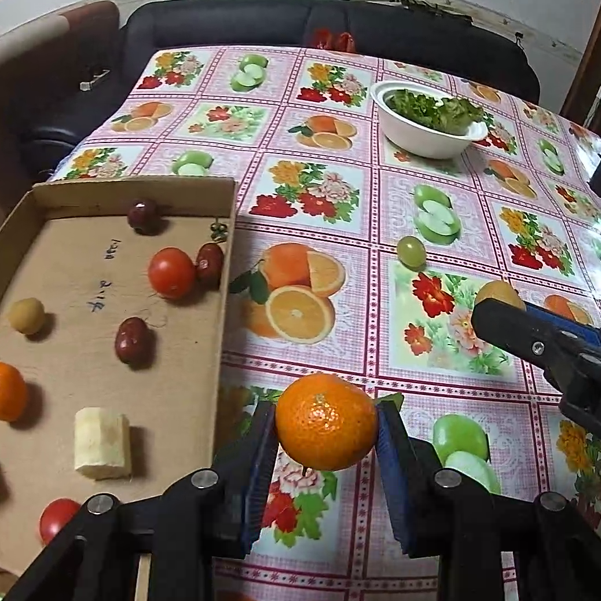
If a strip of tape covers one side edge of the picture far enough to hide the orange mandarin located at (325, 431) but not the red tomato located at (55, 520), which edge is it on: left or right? Right.
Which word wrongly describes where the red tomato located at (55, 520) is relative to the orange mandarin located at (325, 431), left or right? Right.
